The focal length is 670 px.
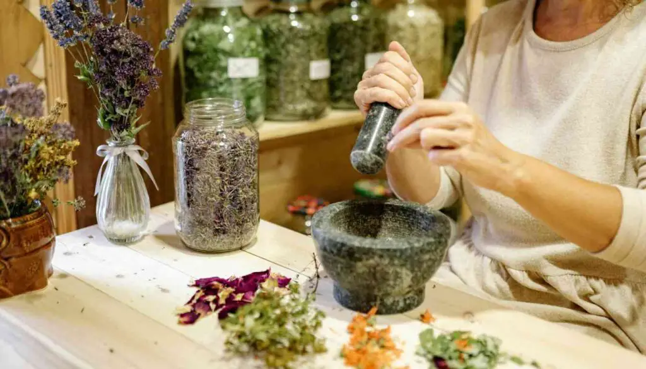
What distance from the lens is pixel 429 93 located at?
82.1 inches

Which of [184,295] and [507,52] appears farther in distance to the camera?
[507,52]

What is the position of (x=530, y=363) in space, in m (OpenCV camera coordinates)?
(0.27, 0.23, 0.88)

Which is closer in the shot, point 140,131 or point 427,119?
point 427,119

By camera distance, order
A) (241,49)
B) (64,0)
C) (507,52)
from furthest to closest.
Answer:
(241,49), (507,52), (64,0)

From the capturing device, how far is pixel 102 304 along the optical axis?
102 cm

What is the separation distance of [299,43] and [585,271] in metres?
0.92

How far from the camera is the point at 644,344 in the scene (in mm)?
1153

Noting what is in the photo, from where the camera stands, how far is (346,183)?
2.41m

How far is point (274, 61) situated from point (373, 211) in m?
0.77

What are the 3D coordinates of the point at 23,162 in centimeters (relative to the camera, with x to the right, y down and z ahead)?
(-45, -3, 102)

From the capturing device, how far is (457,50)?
2.26m

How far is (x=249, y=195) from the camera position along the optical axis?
3.97 feet

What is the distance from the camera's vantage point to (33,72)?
1499mm

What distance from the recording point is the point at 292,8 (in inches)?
69.2

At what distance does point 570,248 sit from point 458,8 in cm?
134

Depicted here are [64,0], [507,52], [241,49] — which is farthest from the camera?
[241,49]

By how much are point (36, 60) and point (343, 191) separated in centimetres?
120

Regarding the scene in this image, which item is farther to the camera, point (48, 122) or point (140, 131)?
point (140, 131)

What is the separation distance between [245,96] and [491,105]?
0.62 meters

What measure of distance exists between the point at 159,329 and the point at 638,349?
31.8 inches

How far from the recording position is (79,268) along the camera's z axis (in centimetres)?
115

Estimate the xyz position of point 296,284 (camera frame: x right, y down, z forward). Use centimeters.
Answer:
(-4, 16, 106)
